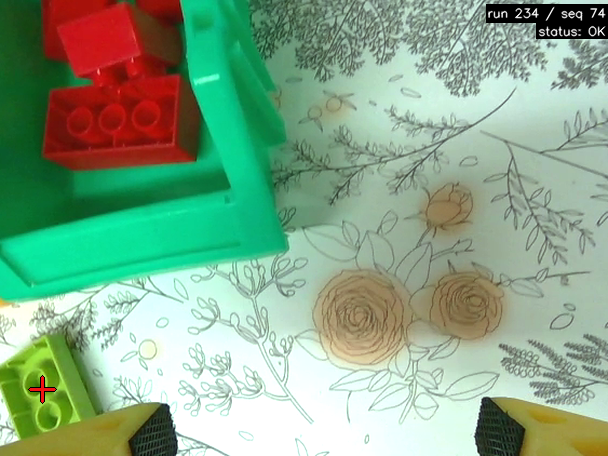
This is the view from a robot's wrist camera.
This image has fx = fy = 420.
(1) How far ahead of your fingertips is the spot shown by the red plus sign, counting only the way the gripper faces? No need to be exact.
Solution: ~3 inches
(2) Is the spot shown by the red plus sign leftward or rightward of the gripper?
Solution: left
